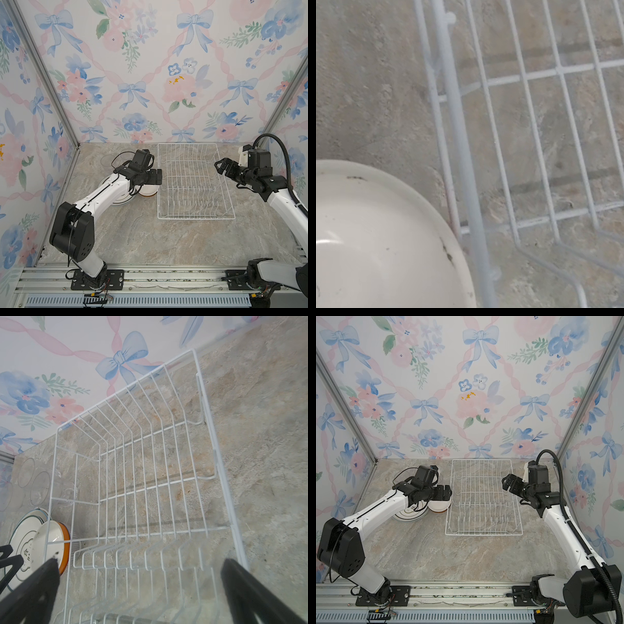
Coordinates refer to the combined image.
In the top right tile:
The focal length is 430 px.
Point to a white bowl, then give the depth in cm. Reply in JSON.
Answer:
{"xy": [320, 304], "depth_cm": 20.3}

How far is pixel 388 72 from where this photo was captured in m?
0.254

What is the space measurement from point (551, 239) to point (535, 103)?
0.081 meters

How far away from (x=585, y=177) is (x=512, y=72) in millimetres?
79

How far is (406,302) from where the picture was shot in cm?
20.1

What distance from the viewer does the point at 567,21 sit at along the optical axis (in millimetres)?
299

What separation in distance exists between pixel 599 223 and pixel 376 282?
0.490ft

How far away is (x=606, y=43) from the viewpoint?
0.308 m

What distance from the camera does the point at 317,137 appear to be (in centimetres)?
23.6

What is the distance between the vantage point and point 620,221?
29.2cm

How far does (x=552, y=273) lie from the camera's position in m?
0.272

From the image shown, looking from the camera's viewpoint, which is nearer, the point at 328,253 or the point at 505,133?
the point at 328,253

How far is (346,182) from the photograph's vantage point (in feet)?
0.603

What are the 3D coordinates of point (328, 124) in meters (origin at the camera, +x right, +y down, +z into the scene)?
(-0.083, -0.016, 0.239)

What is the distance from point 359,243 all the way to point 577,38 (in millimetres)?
195

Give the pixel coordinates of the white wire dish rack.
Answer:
(447,72)

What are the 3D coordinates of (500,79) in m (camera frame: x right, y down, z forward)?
(0.018, -0.045, 0.275)
